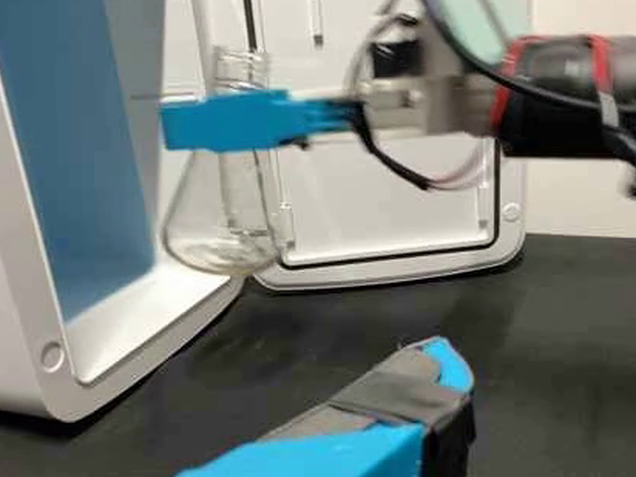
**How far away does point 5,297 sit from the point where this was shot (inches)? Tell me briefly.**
In camera coordinates, point 5,297 has a depth of 15.8 in.

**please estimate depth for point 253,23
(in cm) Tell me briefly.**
Point 253,23 lies at roughly 57.4 cm from the camera.

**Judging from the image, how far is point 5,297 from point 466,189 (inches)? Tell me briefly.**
Point 5,297 and point 466,189 sit about 15.5 in from each other.

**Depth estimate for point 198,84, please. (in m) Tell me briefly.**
Relative to the camera, point 198,84 sits at a depth of 0.582 m.

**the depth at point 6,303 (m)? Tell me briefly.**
The z-distance from the camera to point 6,303 is 0.403 m.

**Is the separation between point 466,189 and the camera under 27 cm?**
no

